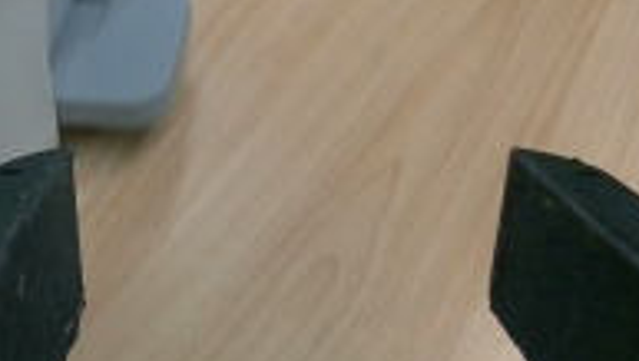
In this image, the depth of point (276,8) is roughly 302 millimetres.
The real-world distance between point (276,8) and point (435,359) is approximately 164 millimetres.
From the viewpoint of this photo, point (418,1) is 319 millimetres away.
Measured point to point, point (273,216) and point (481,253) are 67 millimetres apart.
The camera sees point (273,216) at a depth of 229 millimetres.
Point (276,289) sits 211 millimetres from the camera.
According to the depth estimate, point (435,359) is 204 millimetres from the camera.
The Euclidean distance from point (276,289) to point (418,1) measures 162 millimetres.
